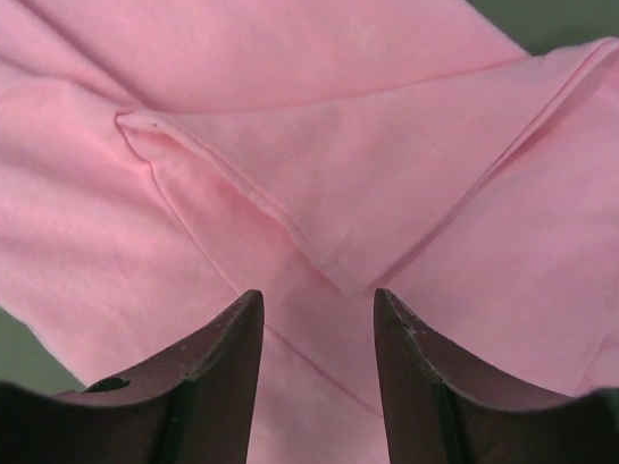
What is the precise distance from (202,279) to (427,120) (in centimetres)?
10.7

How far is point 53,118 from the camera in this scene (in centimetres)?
16.8

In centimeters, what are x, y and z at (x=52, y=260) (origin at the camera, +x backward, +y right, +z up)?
(-16.7, -9.5, -1.1)

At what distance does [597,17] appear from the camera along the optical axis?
0.541ft

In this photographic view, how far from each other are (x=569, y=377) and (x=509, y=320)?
3.6 centimetres

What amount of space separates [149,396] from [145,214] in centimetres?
11.7

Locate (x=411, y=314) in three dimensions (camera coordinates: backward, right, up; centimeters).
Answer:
(-11.8, 2.8, -2.2)

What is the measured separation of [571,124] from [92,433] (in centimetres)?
18.4

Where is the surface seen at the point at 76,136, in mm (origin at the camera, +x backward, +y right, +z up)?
(-167, -86, 35)

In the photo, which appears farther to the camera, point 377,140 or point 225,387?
point 377,140

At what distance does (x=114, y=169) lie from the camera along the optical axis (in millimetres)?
168

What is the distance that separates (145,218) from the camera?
17.0cm

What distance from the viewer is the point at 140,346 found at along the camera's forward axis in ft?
0.571

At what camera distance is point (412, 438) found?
8.4 centimetres

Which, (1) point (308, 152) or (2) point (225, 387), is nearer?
(2) point (225, 387)

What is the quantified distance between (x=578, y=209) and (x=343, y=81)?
0.345 feet

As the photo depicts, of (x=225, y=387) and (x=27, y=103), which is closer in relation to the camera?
(x=225, y=387)

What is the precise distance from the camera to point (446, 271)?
0.175 m

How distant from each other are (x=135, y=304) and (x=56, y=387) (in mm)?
54

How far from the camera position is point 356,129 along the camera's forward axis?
6.74 inches

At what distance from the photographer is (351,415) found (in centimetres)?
18.1
